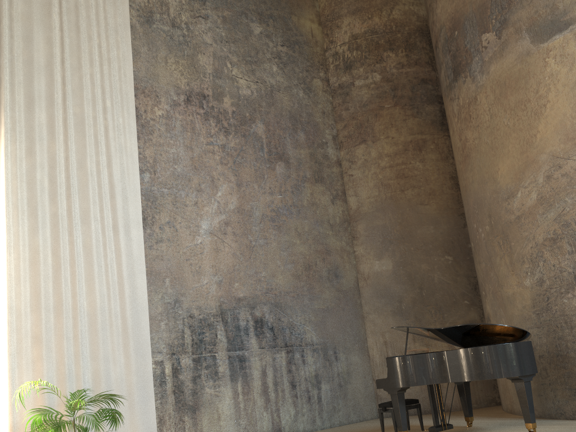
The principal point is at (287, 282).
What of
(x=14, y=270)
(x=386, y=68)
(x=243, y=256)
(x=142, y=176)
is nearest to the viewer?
(x=14, y=270)

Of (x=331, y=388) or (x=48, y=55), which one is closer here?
(x=48, y=55)

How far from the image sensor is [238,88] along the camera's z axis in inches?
324

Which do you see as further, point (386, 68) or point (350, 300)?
point (386, 68)

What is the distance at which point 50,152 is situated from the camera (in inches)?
239

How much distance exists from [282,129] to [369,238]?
2.45m

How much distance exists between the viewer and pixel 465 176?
7.57m

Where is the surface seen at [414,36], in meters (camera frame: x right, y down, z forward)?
(2.42, -4.69, 9.43)

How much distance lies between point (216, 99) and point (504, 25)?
14.0 feet

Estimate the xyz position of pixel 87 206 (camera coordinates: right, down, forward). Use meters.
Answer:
(-2.51, -0.95, 6.18)

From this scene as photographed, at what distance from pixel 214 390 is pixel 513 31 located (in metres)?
6.12

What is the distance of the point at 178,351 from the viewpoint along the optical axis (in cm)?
662

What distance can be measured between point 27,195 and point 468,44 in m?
6.25

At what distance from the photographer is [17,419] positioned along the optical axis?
528 centimetres

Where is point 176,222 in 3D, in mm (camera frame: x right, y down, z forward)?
(-1582, -860, 7039)

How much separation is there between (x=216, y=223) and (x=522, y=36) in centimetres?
474

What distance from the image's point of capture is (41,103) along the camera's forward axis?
6149 mm

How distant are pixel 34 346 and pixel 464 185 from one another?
6.39 metres

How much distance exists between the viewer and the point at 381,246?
8.77 metres

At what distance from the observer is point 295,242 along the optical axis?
8.22 metres

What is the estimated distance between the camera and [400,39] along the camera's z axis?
30.8ft

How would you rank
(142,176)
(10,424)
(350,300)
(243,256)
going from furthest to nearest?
1. (350,300)
2. (243,256)
3. (142,176)
4. (10,424)

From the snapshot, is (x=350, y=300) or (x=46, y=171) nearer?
(x=46, y=171)
